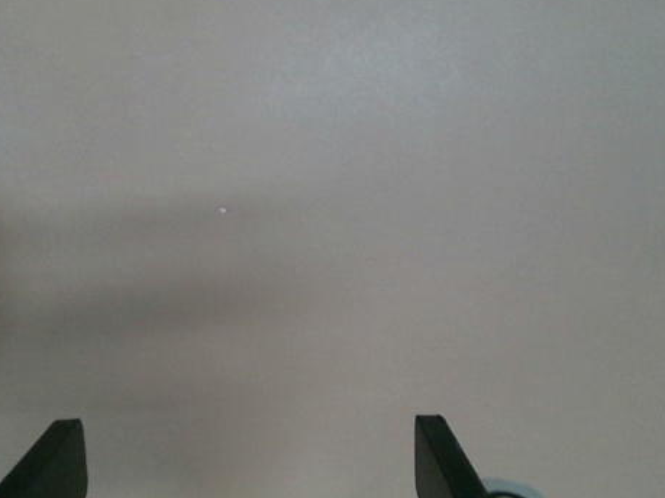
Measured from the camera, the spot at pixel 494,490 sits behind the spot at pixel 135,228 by 93 millimetres.
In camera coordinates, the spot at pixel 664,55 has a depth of 579 millimetres.
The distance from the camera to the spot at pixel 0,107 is 536 millimetres.
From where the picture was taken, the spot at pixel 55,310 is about 587 millimetres away.
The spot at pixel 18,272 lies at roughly 574 millimetres from the camera.
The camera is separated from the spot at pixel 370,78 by 560 millimetres.
